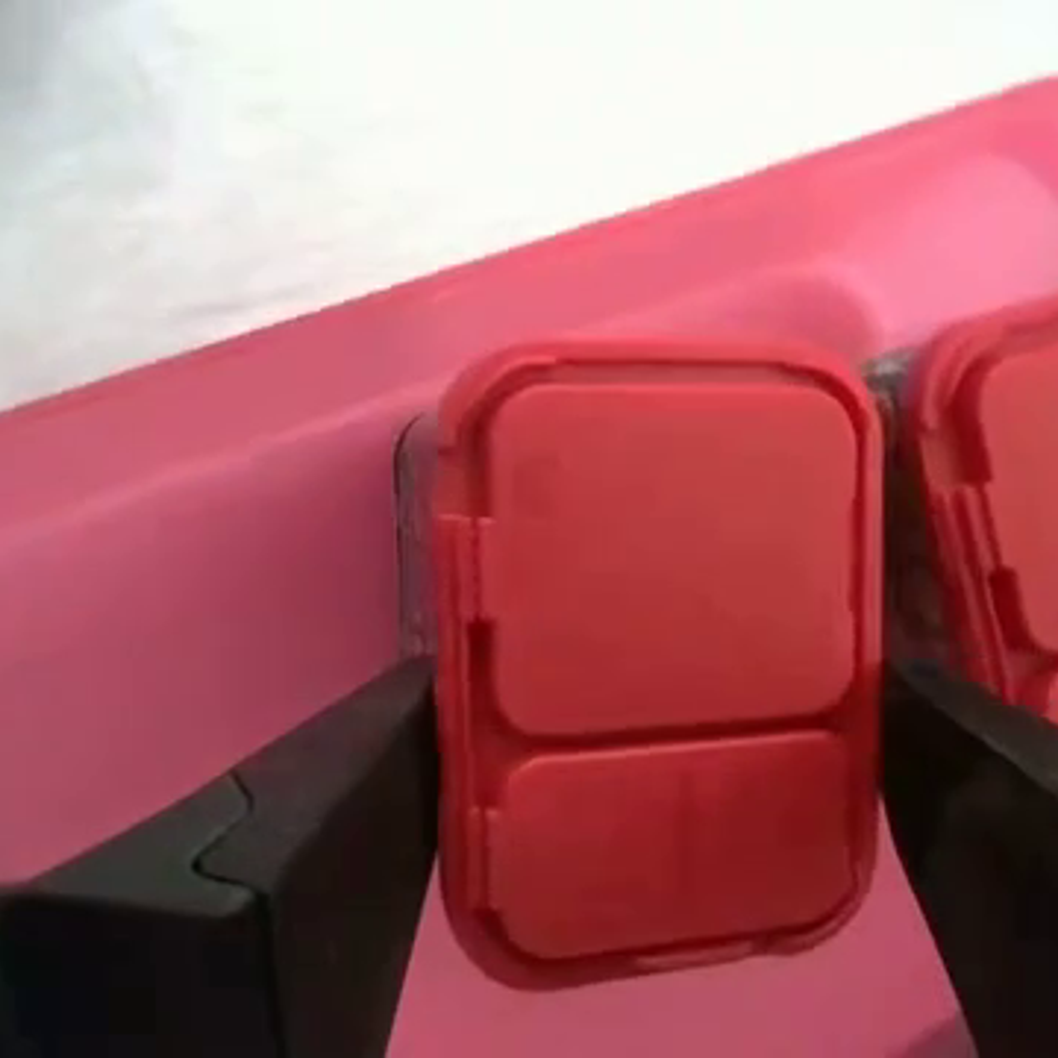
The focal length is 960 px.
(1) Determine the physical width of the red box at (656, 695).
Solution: 1.9 inches.
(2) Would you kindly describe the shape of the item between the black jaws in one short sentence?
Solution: It is an upright rectangle with rounded corners.
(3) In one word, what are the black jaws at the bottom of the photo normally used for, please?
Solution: Gripping
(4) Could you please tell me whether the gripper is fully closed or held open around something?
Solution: Held open around something
